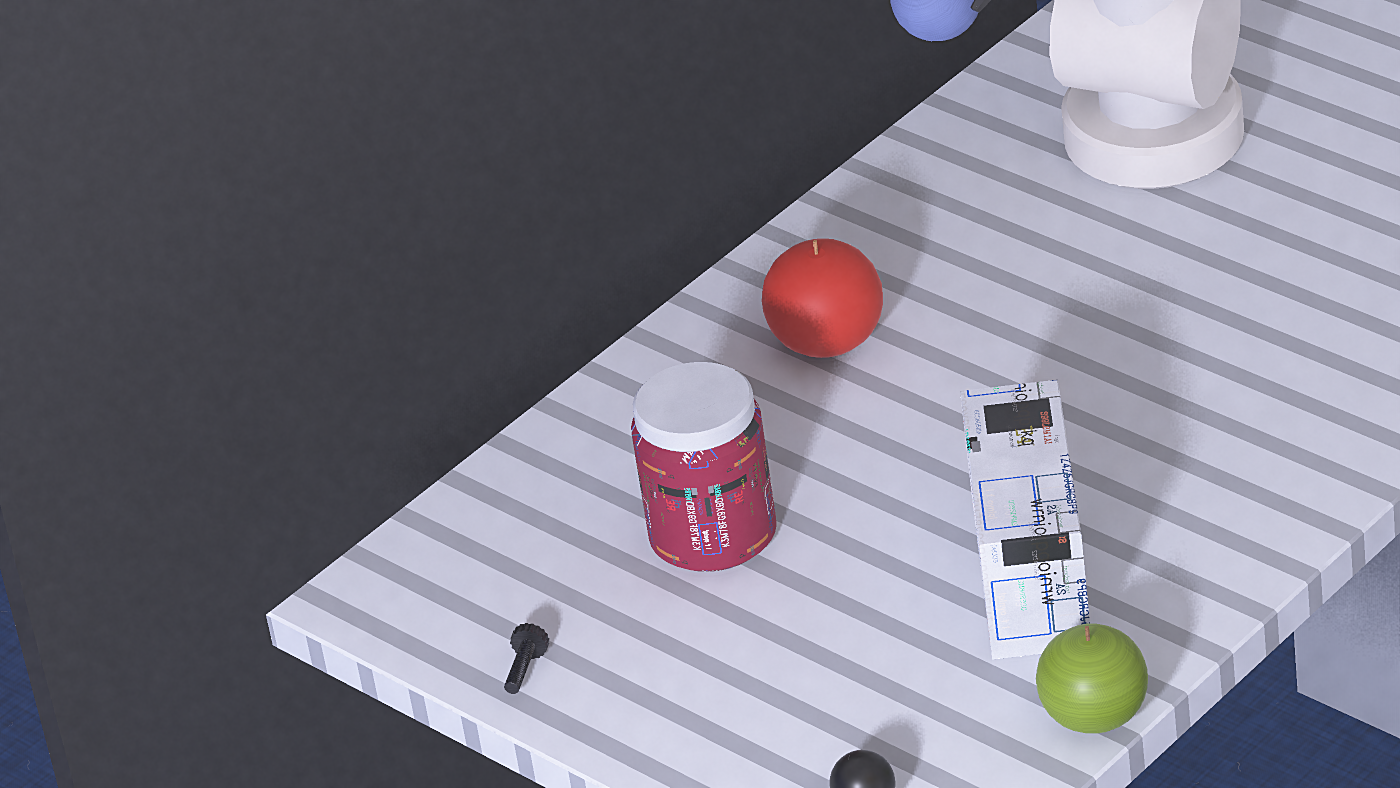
How far does the camera sit from the box at pixel column 1024, row 515? 10.4 feet
farther from camera: the jar at pixel column 703, row 467 or point column 761, row 215? point column 761, row 215
From this vantage point, how far off is the bolt at pixel column 526, row 650? 10.6 feet
